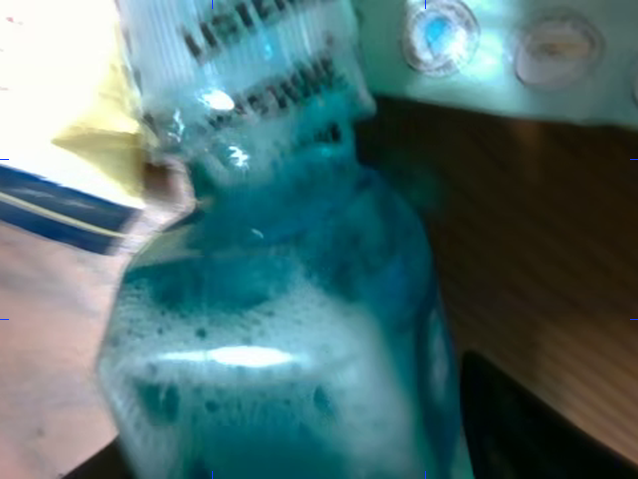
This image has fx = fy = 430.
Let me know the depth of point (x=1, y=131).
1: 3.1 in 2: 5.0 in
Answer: 1: 3.1 in
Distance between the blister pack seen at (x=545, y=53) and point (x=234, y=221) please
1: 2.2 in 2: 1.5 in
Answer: 1: 2.2 in
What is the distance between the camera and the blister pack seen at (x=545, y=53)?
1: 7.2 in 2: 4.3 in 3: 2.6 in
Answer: 3: 2.6 in
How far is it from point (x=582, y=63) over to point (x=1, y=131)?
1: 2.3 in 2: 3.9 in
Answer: 2: 3.9 in
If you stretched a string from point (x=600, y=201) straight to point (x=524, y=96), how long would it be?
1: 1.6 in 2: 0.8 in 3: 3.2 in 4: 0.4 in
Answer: 1: 1.6 in
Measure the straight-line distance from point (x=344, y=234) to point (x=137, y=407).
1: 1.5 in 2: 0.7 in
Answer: 1: 1.5 in
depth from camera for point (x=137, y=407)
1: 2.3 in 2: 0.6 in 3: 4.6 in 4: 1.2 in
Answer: 1: 2.3 in
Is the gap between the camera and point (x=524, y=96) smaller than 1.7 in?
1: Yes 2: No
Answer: 2: No
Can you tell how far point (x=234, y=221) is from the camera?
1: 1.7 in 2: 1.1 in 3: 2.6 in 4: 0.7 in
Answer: 3: 2.6 in
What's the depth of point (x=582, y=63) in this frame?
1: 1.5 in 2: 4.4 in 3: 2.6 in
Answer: 3: 2.6 in
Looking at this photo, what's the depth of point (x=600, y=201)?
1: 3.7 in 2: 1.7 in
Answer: 1: 3.7 in
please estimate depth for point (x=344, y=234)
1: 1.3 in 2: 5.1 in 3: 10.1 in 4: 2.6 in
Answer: 4: 2.6 in
